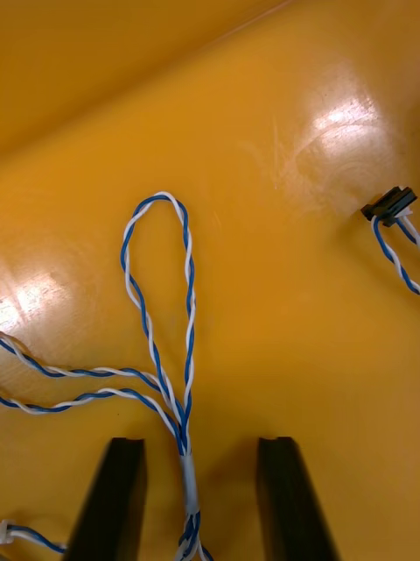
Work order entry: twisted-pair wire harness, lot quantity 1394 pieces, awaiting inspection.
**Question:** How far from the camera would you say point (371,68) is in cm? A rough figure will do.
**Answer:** 9

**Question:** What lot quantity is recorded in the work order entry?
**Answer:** The recorded lot quantity is 1394 pieces.

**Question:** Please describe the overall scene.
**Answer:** Twisted blue and white wires lie on a glossy yellow-orange surface, with one length forming a tall loop and others branching to the left. A small black connector is attached to a wire at the right, and two dark, blurred gripper fingers appear at the bottom. Bright reflections are visible on the surface.

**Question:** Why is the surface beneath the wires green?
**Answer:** The surface beneath the wires is not green; it is yellow-orange.

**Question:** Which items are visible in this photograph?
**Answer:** Twisted wires, a black connector, two gripper fingers, and a yellow-orange surface.

